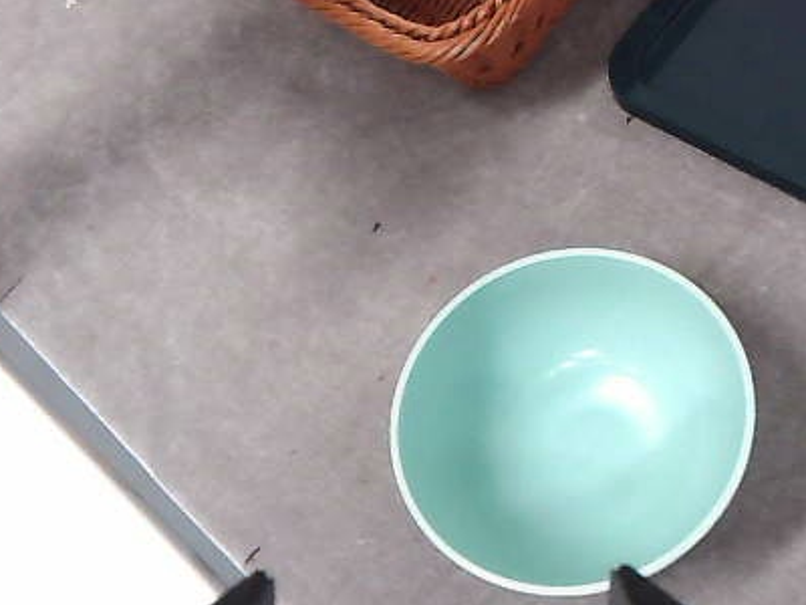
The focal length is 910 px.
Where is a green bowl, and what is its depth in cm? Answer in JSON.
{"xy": [573, 420], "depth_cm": 35.3}
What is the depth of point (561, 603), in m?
0.330
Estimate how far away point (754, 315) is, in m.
0.345
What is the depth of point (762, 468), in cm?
32.3
